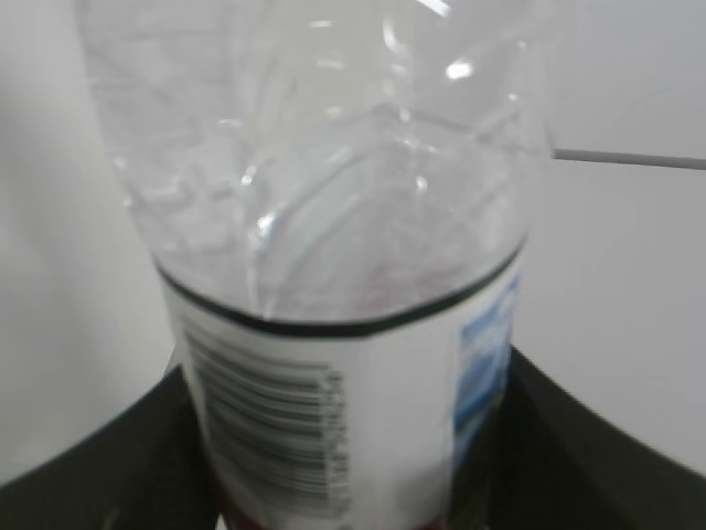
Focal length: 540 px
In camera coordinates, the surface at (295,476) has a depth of 0.068 metres.
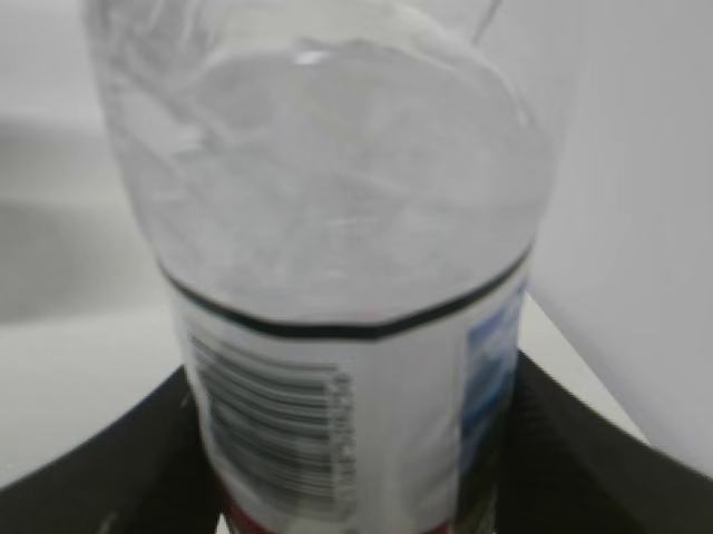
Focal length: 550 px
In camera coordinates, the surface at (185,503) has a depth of 0.079 metres.
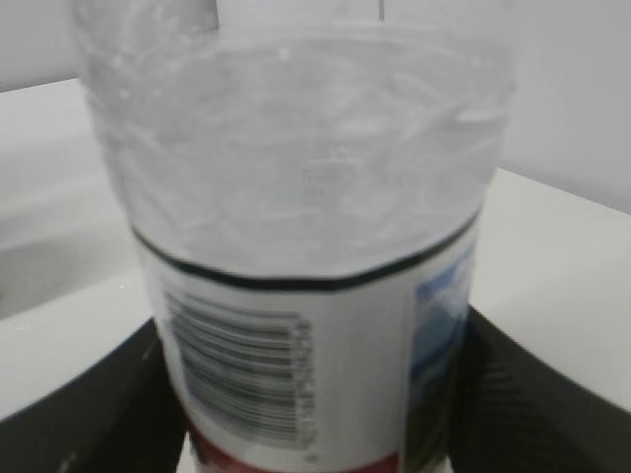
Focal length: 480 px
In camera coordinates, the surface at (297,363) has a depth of 0.063 metres.
